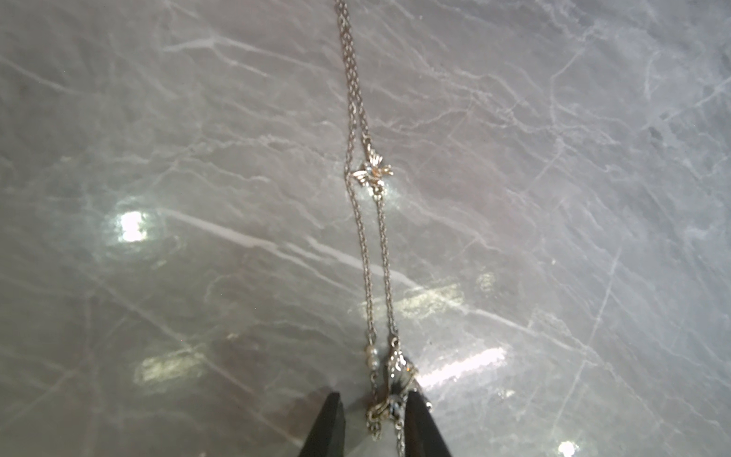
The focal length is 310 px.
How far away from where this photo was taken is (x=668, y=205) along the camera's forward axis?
4.87 inches

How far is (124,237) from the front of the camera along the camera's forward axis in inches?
3.37

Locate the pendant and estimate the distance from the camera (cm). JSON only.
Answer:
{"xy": [399, 368], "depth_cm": 10.0}

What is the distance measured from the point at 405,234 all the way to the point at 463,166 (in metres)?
0.030

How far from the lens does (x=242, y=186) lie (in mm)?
92

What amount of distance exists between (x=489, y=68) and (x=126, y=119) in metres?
0.111

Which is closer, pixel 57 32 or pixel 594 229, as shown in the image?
pixel 57 32

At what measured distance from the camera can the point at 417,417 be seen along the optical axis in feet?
0.266

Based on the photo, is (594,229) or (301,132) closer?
(301,132)

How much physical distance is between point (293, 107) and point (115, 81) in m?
0.046

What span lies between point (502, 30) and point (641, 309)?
0.374 ft

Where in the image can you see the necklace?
[373, 172]

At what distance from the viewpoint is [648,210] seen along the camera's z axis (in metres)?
0.122

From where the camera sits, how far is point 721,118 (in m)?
0.130

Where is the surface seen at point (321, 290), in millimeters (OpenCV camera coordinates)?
(-13, 18, 96)

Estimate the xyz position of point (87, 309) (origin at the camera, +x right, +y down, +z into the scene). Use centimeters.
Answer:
(-7.2, 2.0, 8.4)

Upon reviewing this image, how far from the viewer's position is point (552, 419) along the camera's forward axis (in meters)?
0.112

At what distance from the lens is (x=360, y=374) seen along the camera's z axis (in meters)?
0.098
